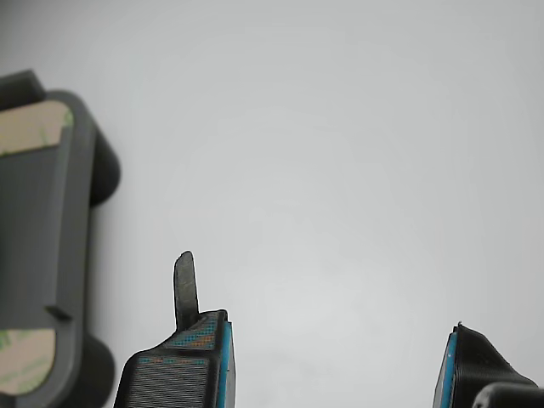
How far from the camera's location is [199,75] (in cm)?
35.7

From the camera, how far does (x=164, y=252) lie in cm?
30.8

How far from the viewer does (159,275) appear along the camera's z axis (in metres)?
0.303

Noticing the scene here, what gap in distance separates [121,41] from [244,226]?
0.173 metres

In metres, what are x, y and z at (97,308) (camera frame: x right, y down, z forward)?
(-0.099, 0.049, 0.298)

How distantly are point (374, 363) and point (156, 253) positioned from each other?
0.128 m

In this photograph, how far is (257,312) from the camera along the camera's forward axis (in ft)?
0.945

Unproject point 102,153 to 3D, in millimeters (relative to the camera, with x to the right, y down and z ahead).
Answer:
(-100, -36, 314)

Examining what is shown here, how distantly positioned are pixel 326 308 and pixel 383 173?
8.0 cm

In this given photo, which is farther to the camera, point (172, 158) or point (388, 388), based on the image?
point (172, 158)

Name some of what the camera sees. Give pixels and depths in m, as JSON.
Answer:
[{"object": "white table", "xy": [340, 170], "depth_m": 0.316}]

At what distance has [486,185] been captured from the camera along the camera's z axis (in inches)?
11.81

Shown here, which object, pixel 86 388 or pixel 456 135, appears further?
pixel 456 135

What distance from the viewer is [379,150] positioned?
0.318 m

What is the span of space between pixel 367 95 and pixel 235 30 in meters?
0.103

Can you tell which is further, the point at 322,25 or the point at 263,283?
the point at 322,25

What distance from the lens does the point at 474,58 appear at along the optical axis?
34.0 cm

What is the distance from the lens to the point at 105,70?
0.369 m
